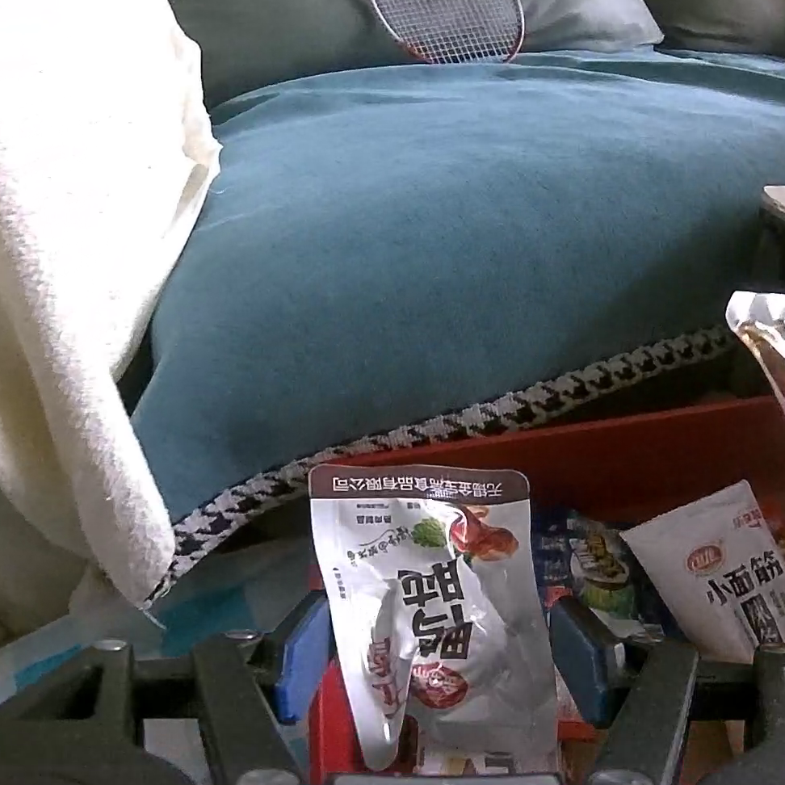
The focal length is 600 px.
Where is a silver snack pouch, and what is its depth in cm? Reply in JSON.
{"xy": [429, 599], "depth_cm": 15.5}
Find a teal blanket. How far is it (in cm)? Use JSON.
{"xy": [518, 229], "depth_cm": 27.6}
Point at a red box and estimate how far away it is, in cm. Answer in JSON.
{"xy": [649, 456], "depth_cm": 29.4}
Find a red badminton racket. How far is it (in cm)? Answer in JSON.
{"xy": [442, 3], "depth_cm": 60.0}
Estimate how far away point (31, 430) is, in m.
0.21
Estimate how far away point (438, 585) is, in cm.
15.7
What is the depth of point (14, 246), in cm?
16.9
